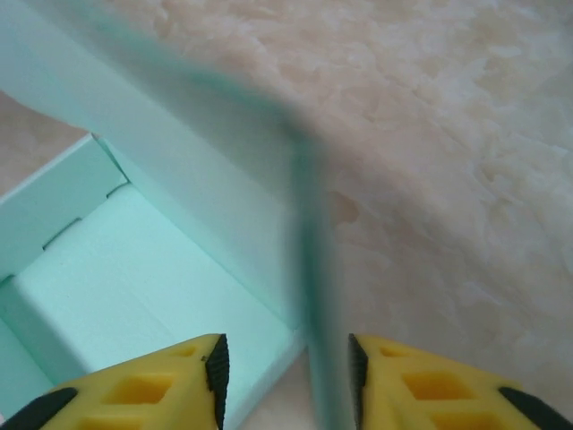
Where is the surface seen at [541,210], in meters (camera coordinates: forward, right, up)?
(0.217, 0.159, 0.005)

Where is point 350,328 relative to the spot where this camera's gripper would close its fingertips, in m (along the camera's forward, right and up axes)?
(0.093, 0.033, -0.023)

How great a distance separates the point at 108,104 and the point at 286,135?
130 millimetres

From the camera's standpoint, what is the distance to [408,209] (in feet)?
0.712

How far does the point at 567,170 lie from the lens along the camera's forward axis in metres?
0.230

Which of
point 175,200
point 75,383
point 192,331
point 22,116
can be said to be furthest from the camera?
point 22,116

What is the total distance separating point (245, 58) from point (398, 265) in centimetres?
19.2

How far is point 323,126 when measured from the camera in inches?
9.58

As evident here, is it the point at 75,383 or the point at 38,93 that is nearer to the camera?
the point at 75,383

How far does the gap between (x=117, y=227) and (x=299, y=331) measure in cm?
12.2

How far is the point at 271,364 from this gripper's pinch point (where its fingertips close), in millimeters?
92

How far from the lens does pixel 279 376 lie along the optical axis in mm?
176

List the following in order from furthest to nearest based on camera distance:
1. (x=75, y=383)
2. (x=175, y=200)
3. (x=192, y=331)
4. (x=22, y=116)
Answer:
(x=22, y=116) → (x=175, y=200) → (x=192, y=331) → (x=75, y=383)

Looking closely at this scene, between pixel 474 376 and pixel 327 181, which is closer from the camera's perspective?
pixel 474 376

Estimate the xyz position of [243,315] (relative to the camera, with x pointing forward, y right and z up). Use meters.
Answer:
(0.187, -0.023, -0.052)

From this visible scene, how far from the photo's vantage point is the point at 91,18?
0.290 meters

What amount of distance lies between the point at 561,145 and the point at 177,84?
274 millimetres

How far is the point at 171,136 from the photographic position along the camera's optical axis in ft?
0.783

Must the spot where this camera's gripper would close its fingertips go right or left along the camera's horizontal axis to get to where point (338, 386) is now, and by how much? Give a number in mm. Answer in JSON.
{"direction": "right", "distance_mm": 25}

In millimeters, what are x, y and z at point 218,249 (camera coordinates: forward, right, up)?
(204, -40, -18)

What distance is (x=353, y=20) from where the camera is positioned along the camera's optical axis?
29.2cm

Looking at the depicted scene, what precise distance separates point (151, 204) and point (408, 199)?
159mm

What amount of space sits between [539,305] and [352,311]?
104 millimetres

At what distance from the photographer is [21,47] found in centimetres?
27.5

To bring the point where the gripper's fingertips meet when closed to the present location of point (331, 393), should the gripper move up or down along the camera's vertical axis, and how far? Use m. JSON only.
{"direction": "down", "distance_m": 0.051}

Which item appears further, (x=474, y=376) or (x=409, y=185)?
(x=409, y=185)

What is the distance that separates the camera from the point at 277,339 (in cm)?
18.2
